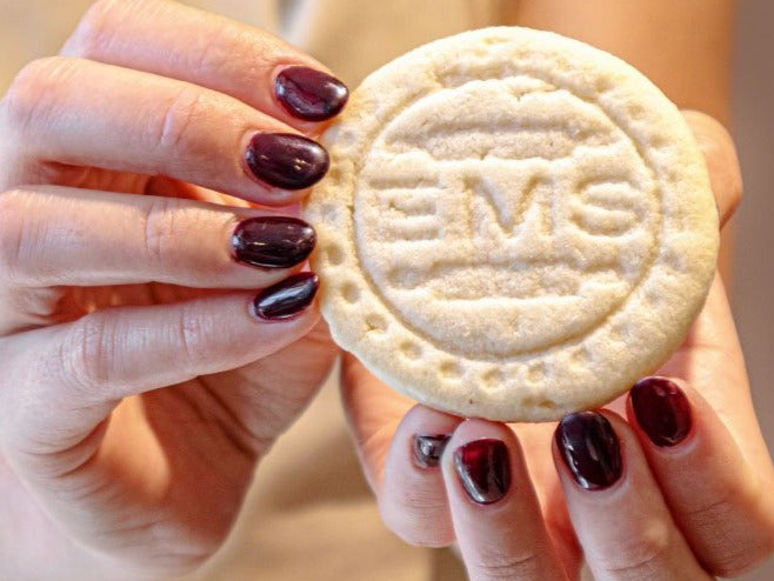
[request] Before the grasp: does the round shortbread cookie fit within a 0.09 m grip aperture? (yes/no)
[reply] yes
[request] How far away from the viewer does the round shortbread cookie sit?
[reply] 0.259 m
